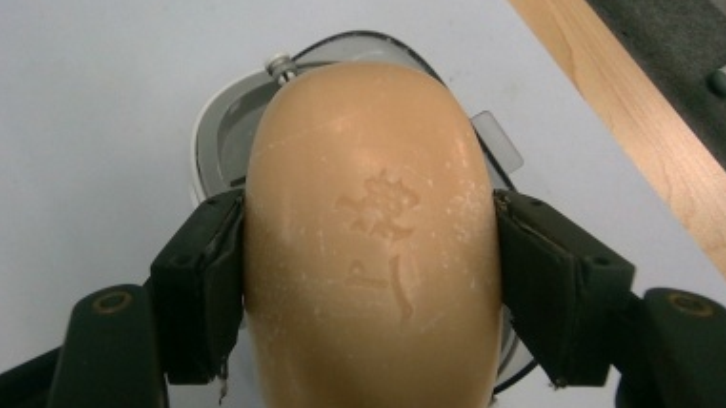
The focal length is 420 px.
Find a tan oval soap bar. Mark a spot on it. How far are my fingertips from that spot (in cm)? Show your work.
Where the fingertips would meet: pixel (367, 220), depth ≈ 11.2 cm
Tan oval soap bar: pixel (372, 285), depth ≈ 7.5 cm
Ahead = object depth − fingertip depth = 7.5 − 11.2 = -3.7 cm
Right of the fingertips ≈ -0.2 cm
Down from the fingertips ≈ 0.9 cm
Distance = √(ahead² + right² + down²) = √((-3.7)² + (-0.2)² + 0.9²) = 3.8 cm
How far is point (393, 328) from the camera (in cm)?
7.3
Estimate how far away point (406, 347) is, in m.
0.07
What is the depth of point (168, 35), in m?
0.19
